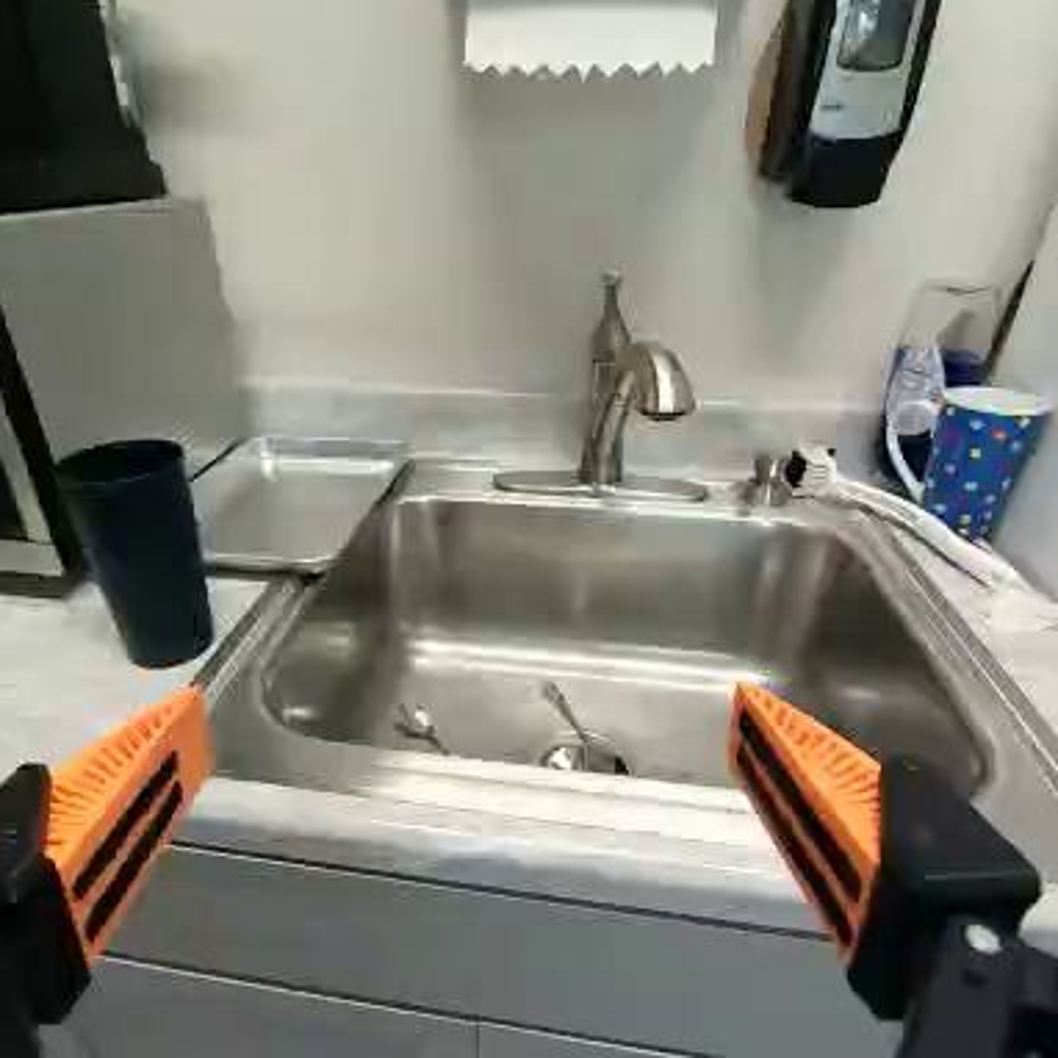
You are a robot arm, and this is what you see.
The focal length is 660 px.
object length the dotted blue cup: 144 millimetres
